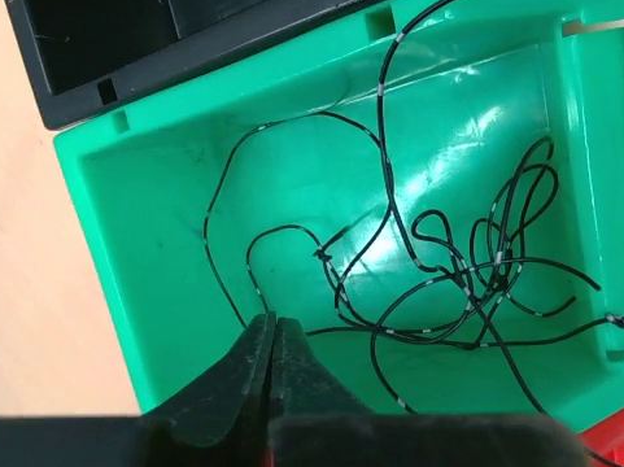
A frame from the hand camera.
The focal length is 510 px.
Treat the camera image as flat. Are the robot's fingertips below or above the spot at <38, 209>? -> Below
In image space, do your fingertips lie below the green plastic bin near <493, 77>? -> Yep
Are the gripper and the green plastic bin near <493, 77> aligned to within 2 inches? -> Nope
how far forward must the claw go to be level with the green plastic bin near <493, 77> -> 8.2 centimetres
